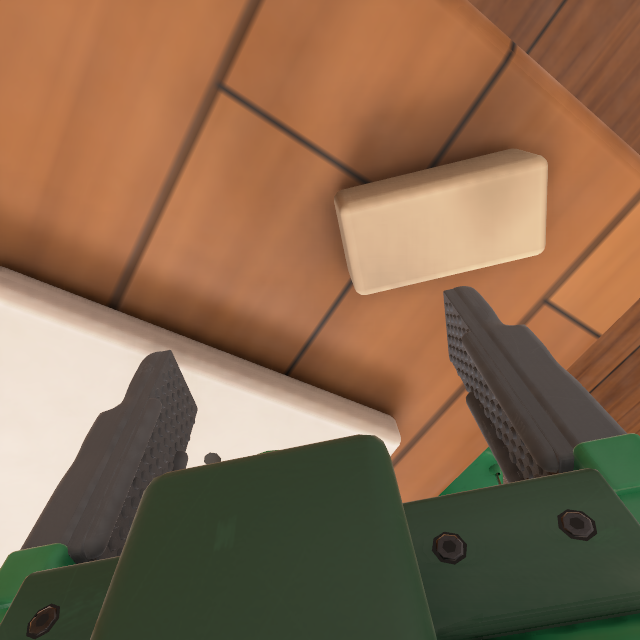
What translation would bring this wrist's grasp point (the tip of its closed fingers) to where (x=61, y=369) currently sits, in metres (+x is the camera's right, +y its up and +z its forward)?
(-0.111, -0.010, 0.037)

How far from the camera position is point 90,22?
0.15 m

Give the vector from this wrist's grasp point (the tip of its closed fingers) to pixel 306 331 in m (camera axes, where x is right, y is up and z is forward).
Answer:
(-0.004, 0.006, 0.063)

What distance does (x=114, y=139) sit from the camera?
0.17 m

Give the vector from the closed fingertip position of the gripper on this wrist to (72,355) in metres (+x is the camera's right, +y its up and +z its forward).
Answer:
(-0.105, -0.004, 0.034)

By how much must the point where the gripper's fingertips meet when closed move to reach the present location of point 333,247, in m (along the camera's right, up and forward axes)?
(0.009, 0.045, 0.043)

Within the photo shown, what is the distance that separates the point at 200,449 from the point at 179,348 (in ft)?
0.18

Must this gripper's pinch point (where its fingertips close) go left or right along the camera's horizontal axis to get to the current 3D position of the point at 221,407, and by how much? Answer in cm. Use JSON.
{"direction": "left", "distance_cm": 4.5}

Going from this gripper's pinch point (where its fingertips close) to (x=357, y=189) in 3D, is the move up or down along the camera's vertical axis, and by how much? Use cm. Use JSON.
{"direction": "up", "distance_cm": 6.5}

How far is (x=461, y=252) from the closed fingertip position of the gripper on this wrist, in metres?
0.07

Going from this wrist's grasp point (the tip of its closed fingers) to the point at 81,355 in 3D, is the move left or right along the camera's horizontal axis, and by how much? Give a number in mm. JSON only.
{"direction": "left", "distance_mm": 101}

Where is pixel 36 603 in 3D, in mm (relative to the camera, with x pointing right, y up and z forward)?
(-44, -44, 69)

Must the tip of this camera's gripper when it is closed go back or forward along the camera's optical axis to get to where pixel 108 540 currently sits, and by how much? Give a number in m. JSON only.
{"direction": "back", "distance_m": 0.064}

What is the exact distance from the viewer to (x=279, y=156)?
0.592 ft

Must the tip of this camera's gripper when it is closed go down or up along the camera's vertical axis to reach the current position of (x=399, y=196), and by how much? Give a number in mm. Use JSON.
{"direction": "up", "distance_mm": 58}

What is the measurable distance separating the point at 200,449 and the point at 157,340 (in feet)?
0.20

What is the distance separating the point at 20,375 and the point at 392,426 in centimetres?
17.9

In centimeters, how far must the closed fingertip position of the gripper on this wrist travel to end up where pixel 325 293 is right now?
5.9

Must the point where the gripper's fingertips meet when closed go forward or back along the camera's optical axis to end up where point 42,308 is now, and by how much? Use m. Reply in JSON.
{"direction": "forward", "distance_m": 0.024}

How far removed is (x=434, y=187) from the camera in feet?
0.54
